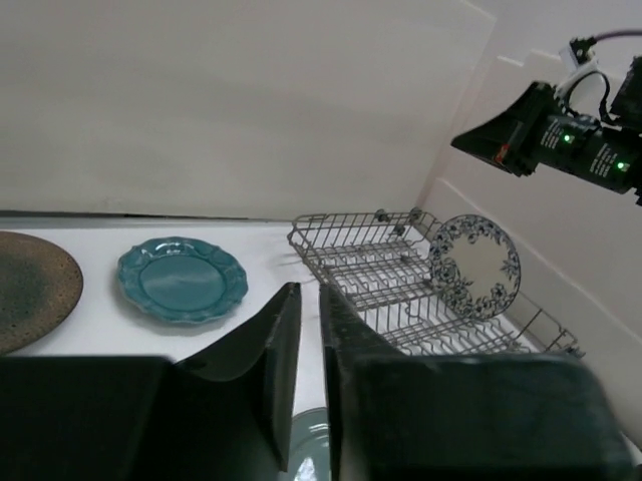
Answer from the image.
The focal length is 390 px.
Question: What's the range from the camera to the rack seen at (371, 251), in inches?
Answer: 36.5

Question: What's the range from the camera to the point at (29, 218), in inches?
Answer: 25.7

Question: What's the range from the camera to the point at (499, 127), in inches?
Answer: 17.6

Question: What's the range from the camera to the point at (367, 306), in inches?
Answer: 29.7

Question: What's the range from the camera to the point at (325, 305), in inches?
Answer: 4.6

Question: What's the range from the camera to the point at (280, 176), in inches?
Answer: 34.3

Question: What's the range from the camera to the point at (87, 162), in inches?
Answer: 26.1

